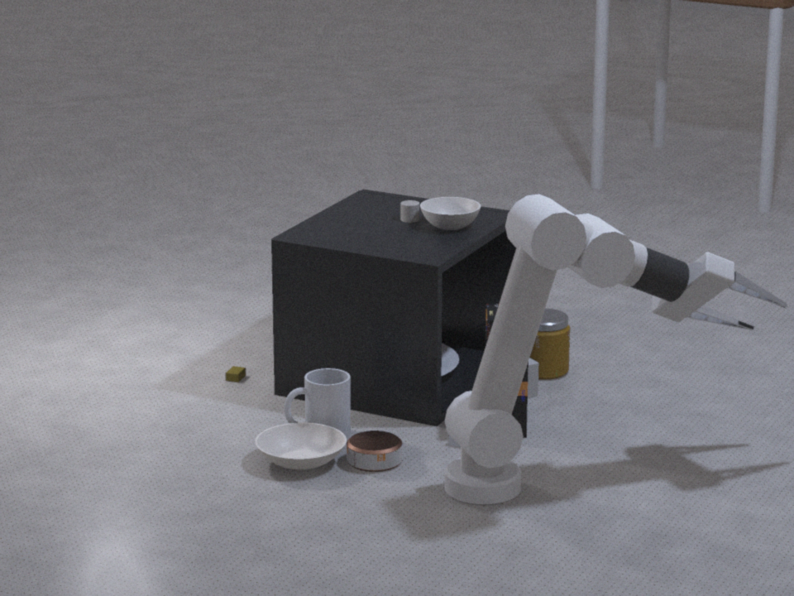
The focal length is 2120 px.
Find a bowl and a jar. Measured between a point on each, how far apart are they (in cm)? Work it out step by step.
Bowl: pixel (450, 212), depth ~ 349.8 cm
Jar: pixel (552, 345), depth ~ 352.7 cm
Difference across the image ~ 27.9 cm
Depth difference = 352.7 - 349.8 = 2.9 cm
Total distance = sqrt(difference across the image**2 + depth difference**2) = sqrt(27.9**2 + 2.9**2) = 28.1 cm
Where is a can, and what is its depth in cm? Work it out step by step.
Pixel: (374, 451)
Edges: (346, 451), (402, 451)
Span in the image = 402 - 346 = 56 px
Actual span ~ 8.4 cm
Distance = focal length * actual span / span in the image = 2120 * 8.4 / 56 = 318.0 cm
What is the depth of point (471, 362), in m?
3.58
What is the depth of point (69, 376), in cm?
356.7
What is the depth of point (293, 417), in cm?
339.8
